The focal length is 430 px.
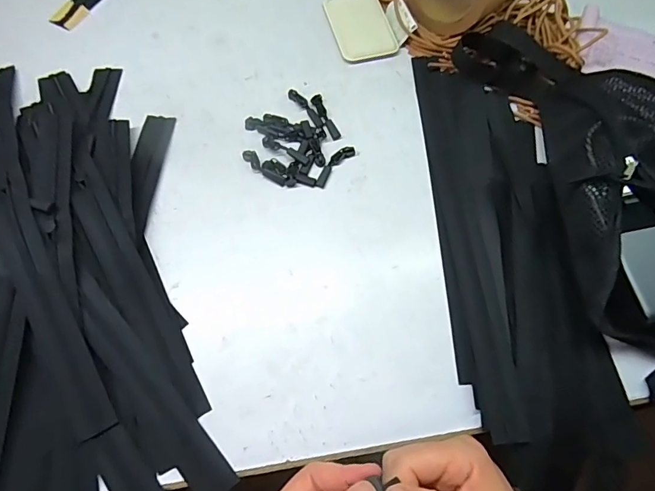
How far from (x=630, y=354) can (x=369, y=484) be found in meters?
0.27

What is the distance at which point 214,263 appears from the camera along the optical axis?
39.7 centimetres

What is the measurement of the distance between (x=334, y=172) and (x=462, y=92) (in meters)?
0.17

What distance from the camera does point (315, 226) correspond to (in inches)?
16.37

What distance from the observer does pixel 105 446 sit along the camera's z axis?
331 mm

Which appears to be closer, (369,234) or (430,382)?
(430,382)

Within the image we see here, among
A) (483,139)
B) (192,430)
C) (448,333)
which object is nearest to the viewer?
(192,430)

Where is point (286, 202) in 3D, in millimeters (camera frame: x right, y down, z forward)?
(-40, -42, 421)

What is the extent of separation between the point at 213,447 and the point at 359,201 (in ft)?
0.82

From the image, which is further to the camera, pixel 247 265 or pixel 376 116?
pixel 376 116

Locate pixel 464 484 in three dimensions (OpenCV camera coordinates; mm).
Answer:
(82, 143, 268)

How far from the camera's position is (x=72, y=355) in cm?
33.9

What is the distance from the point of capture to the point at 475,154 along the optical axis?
437mm

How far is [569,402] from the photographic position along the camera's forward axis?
0.36 m

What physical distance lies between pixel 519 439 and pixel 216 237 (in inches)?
12.05

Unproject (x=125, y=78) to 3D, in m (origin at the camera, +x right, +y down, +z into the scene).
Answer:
(-0.226, -0.187, 0.471)

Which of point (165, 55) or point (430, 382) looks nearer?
point (430, 382)

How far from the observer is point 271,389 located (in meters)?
0.36

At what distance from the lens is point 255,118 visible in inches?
17.85

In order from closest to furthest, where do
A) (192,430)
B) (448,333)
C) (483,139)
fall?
(192,430) → (448,333) → (483,139)

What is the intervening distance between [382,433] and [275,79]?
375 mm

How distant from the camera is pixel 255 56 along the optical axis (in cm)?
49.2

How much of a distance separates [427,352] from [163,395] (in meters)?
0.22
